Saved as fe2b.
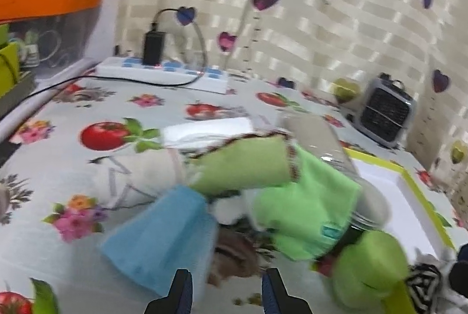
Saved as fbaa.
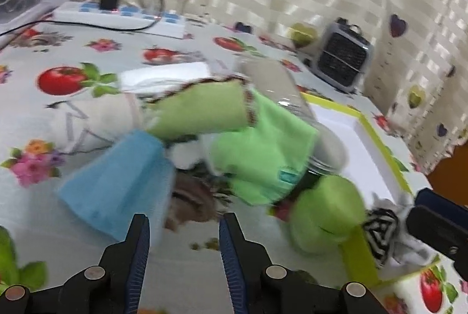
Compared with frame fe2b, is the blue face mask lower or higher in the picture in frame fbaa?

higher

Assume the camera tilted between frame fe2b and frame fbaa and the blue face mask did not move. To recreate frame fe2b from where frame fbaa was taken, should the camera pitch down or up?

up

